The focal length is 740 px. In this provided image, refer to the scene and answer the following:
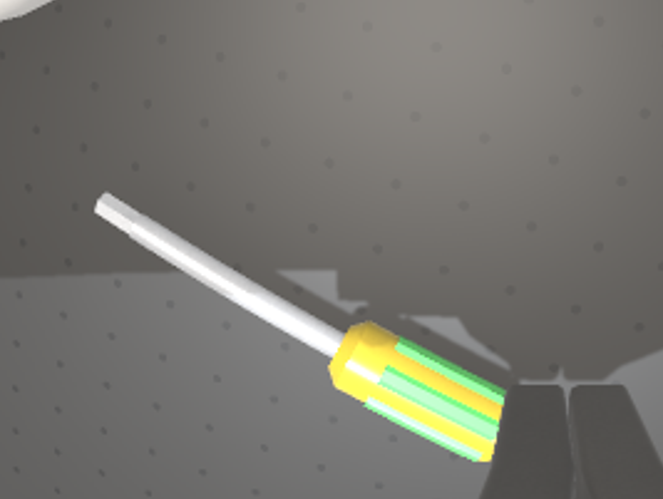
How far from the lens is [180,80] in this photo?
0.15 m

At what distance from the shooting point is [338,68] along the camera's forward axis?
145mm

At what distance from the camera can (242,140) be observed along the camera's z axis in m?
0.15

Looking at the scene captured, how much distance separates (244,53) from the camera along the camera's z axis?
14.9 cm

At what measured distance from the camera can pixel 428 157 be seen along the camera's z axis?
0.479 feet

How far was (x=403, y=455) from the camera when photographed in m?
0.17

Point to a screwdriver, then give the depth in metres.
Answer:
(356,353), 0.146 metres
